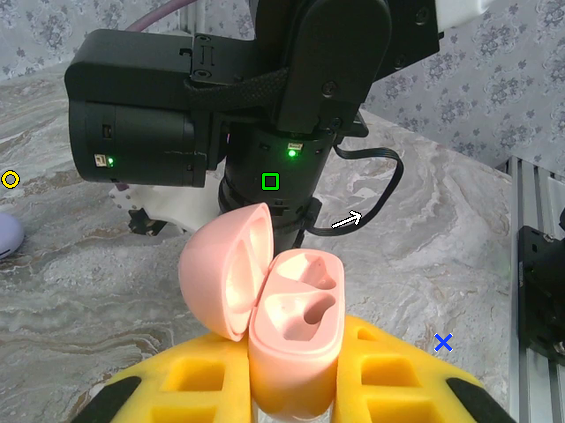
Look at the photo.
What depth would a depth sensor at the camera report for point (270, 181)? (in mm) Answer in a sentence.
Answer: The image puts point (270, 181) at a depth of 184mm.
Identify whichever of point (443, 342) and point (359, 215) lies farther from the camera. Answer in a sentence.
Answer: Comparing how far point (443, 342) and point (359, 215) are from the camera, the farther is point (359, 215).
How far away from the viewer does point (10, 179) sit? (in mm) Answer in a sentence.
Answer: In this image, the depth of point (10, 179) is roughly 363mm.
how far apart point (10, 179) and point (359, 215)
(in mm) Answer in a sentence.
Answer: Point (10, 179) and point (359, 215) are 394mm apart.
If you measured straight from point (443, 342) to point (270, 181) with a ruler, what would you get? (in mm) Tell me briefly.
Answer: Straight-line distance, point (443, 342) to point (270, 181): 263mm.
